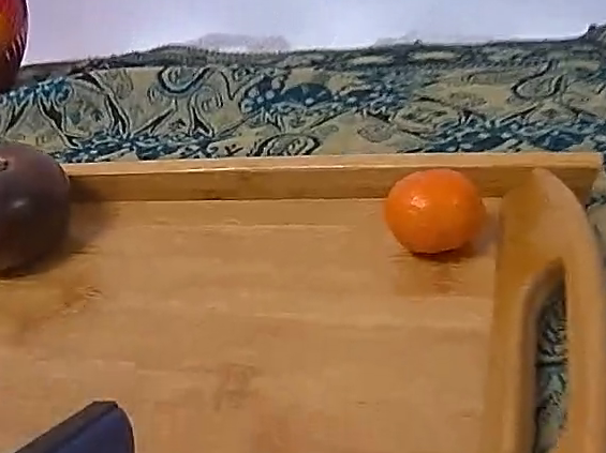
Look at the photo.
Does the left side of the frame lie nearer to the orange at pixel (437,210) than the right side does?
no

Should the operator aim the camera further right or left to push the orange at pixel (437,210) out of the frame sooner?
left

